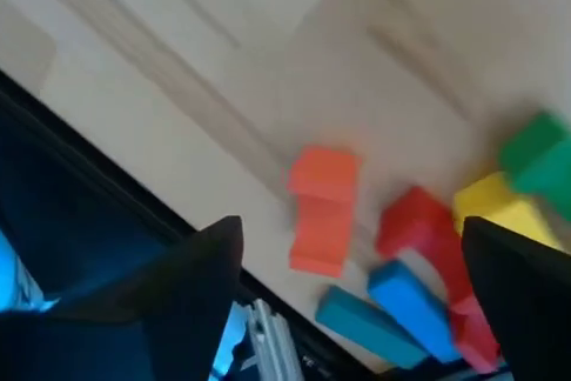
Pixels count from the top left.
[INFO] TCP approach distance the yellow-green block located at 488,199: 2.2 in.
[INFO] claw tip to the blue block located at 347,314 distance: 5.8 in.
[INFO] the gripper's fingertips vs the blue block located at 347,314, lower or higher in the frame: Higher.
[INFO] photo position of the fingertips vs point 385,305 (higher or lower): Higher.
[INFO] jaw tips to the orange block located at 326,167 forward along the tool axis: 3.0 in.
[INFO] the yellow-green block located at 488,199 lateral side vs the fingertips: Right.
